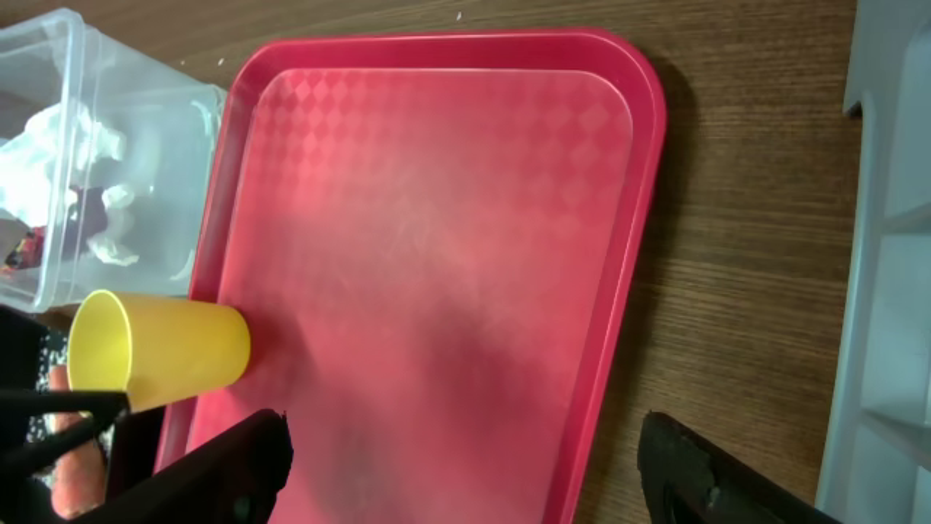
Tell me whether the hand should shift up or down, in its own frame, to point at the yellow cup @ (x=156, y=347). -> Move down.
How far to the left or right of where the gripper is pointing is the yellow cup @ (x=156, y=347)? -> It's 17.2 centimetres left.
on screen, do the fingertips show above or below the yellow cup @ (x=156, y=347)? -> The fingertips appear below the yellow cup @ (x=156, y=347) in the picture.
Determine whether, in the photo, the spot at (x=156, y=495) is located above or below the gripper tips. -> In the photo, the spot at (x=156, y=495) is below the gripper tips.
